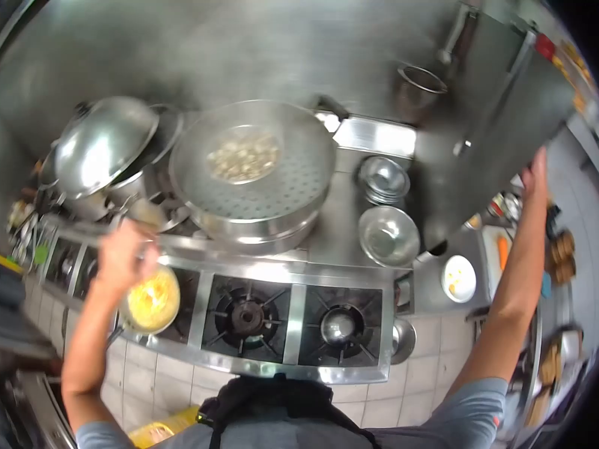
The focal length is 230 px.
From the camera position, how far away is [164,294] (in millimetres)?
705

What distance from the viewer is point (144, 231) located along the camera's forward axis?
0.284 meters

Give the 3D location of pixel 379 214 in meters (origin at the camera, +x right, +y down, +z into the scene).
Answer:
(0.264, -0.031, 0.723)

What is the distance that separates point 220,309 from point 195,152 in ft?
1.805

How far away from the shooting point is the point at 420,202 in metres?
0.758

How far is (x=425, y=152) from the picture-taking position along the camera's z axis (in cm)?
69.1

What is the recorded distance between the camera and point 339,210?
0.822 m

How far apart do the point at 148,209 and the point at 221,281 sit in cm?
38.5

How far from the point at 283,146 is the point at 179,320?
2.347 ft

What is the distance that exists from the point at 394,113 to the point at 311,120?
0.310m

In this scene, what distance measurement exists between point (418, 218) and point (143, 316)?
3.550ft

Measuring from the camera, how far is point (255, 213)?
1.847 ft

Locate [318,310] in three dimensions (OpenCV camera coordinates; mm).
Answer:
(74, 308, 786)

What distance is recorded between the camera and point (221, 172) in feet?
1.799

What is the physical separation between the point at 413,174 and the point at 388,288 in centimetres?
43.9

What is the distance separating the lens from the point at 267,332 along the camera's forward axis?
2.487 feet

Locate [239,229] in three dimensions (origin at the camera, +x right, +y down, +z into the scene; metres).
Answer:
(-0.165, 0.015, 0.620)

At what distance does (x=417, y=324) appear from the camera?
1.328 m
